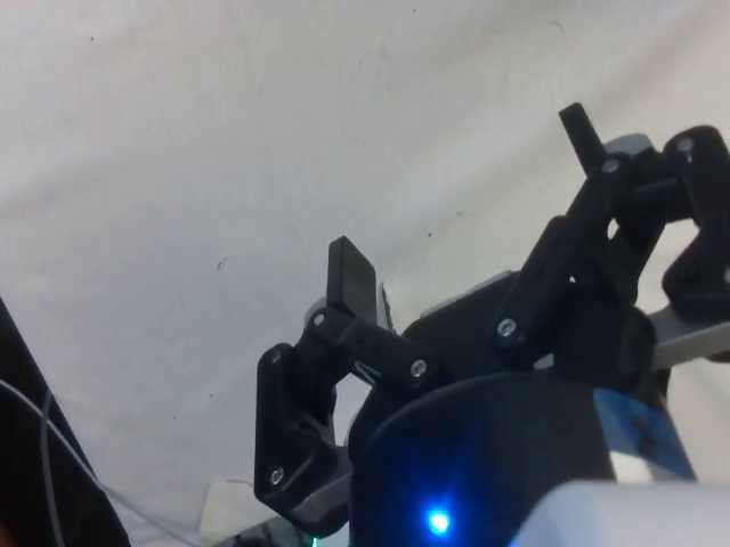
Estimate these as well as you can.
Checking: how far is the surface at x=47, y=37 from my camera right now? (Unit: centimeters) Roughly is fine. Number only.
55

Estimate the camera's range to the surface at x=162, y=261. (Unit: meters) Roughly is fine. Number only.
0.66

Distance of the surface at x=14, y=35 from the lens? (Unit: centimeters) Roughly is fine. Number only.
55

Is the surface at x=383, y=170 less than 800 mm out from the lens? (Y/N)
Y

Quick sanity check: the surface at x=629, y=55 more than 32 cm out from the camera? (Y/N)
Y

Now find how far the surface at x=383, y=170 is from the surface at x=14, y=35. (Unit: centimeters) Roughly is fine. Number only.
31

